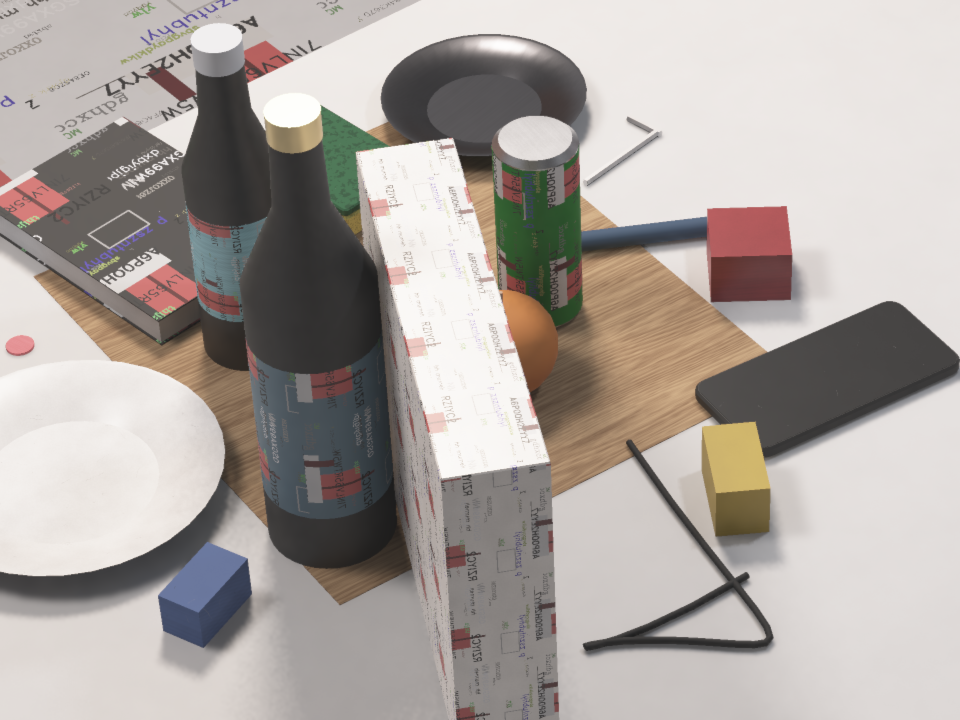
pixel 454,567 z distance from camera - 5.2 ft
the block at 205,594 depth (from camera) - 5.7 ft
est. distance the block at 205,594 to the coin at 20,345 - 0.9 ft
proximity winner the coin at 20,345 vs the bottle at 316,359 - The bottle
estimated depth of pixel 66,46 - 11.2 ft
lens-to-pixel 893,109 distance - 6.9 ft
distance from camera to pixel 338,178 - 6.7 ft
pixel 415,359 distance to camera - 5.3 ft
